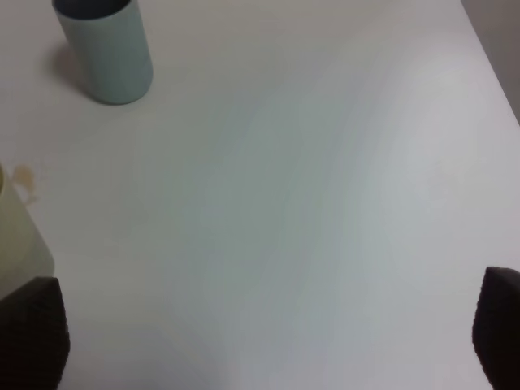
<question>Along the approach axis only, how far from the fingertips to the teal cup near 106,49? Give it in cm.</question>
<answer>32.3cm</answer>
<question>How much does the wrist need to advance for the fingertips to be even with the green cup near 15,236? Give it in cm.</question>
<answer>16.9cm</answer>
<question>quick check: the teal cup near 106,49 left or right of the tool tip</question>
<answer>Left</answer>
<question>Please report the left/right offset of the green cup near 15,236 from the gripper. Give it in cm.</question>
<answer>Left 15.0cm</answer>
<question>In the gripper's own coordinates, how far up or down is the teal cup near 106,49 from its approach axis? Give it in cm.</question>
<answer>Up 3.2cm</answer>
